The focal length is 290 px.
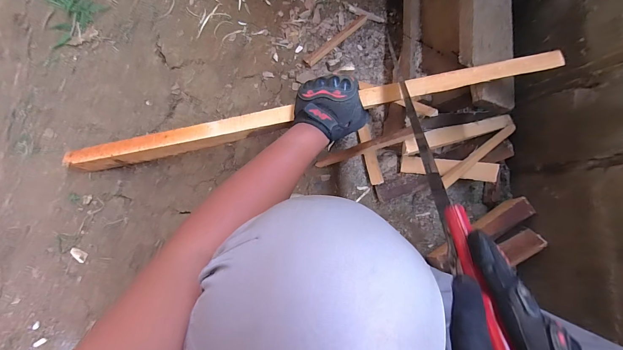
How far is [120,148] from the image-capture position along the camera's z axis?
540 mm

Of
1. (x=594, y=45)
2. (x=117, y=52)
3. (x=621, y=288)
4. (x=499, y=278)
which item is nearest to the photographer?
(x=499, y=278)

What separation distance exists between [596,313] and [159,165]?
2.861 feet

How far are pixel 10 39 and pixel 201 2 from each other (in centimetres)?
38.7

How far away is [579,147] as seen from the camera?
0.558 m

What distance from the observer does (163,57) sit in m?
0.645

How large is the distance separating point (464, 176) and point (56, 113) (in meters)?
0.882

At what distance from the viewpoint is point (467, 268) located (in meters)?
0.267

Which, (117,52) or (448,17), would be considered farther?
(117,52)

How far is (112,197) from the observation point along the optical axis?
602mm

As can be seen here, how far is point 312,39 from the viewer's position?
2.237ft

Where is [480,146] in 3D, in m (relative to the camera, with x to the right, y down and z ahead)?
(0.384, -0.064, 0.656)

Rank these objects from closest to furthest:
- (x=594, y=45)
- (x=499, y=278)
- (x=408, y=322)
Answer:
(x=408, y=322), (x=499, y=278), (x=594, y=45)

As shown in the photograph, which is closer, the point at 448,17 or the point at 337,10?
the point at 448,17

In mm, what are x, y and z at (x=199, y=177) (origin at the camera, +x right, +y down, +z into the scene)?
(-241, 6, 625)

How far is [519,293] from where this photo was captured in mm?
234

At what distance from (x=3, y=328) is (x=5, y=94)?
18.19 inches

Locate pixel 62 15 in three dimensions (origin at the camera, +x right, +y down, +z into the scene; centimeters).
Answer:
(-54.0, -34.6, 62.9)

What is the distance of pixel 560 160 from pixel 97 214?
955 millimetres

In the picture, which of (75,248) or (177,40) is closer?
(75,248)

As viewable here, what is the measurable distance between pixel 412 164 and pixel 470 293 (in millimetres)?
436

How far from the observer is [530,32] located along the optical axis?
66.7cm

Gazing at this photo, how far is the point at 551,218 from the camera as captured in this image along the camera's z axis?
59.4 centimetres
